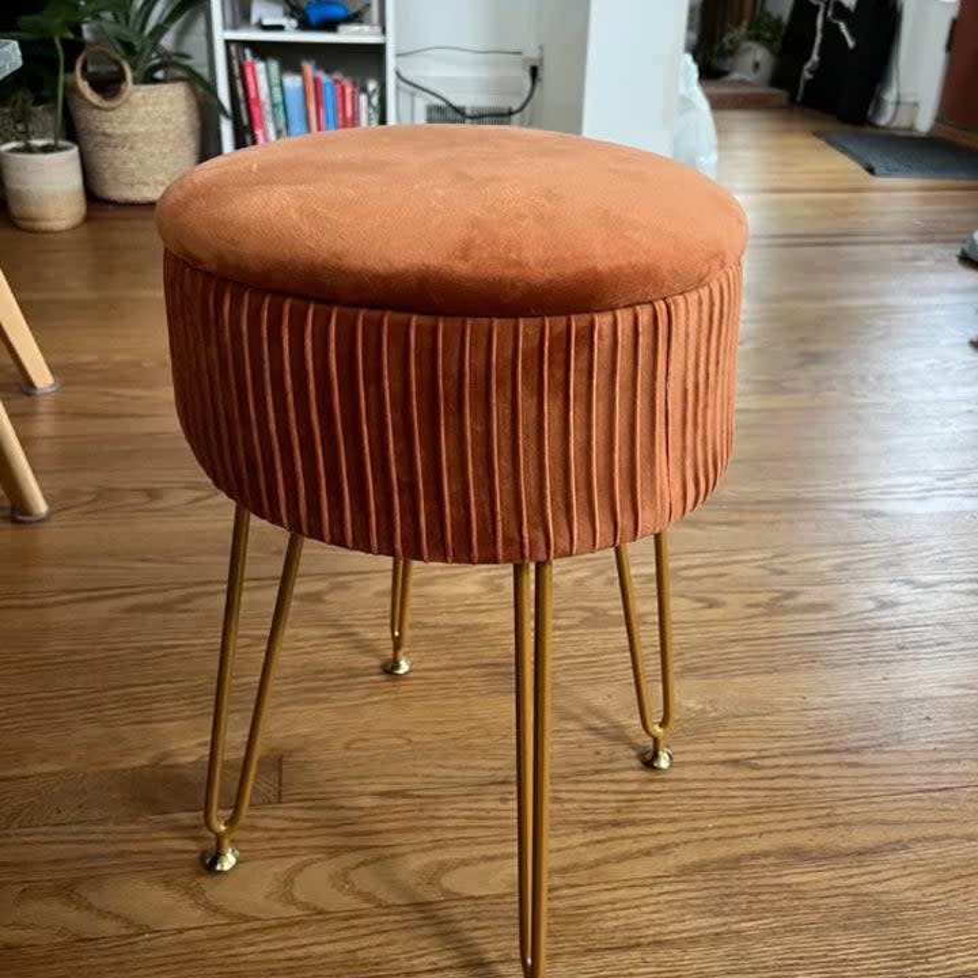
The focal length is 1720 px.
What is the depth value of the white plastic bag at (694, 122)? Tell me briefly.
Roughly 420 centimetres.

Looking at this photo, is the spot at pixel (442, 765) farther from the camera than the woven basket planter at (135, 136)? Return a boolean.
false

Checking: how far is the woven basket planter at (135, 136) from the white plastic bag at (694, 122)? Answer in a sentence.
I get 135 centimetres.

Taking 900 centimetres as the threshold, is the book at (239, 98) beyond it from the camera? Return a boolean.
false

Is the separation between the spot at pixel (501, 622) and the camera under 320 centimetres? Return a boolean.
true

Is the spot at pixel (841, 485) less than 500 centimetres from the camera? Return a boolean.
true

Could you work out the distance between the spot at pixel (442, 765) and the book at (239, 98)? Tell me briefly.
roughly 212 centimetres

